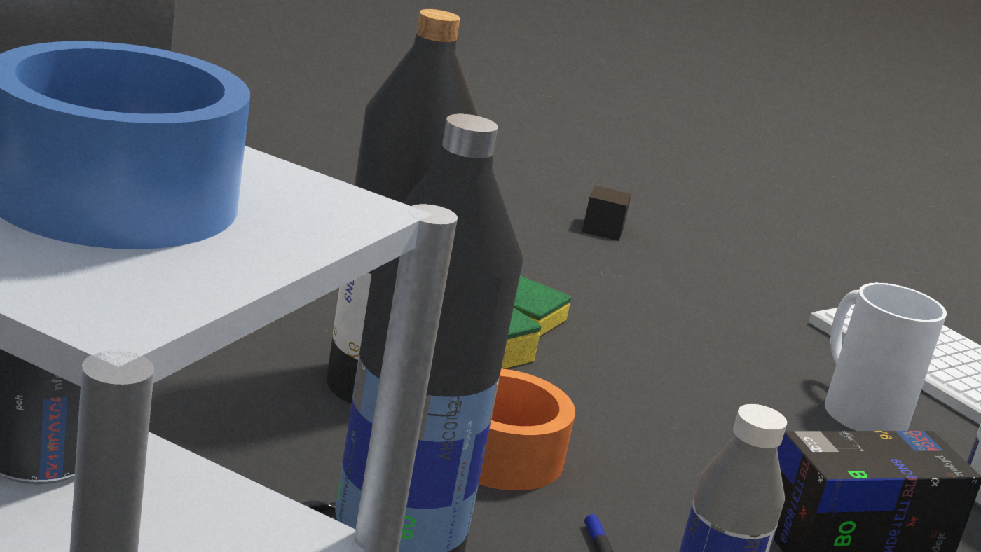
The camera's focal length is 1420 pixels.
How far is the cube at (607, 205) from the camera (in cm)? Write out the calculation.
Actual size ~ 5.3 cm
Edge pixels: (601, 236), (611, 189)
Apparent size = sqrt((611 - 601)**2 + (236 - 189)**2) = 48 px
Distance from the camera = focal length * actual size / apparent size = 1420 * 5.3 / 48 = 156.8 cm
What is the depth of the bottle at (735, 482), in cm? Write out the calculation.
Actual size ~ 5.2 cm
Edge pixels: (701, 473), (784, 496)
Apparent size = sqrt((784 - 701)**2 + (496 - 473)**2) = 86 px
Distance from the camera = focal length * actual size / apparent size = 1420 * 5.2 / 86 = 85.9 cm
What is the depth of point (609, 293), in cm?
141.5
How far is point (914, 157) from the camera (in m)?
2.067
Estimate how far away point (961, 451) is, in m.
1.234
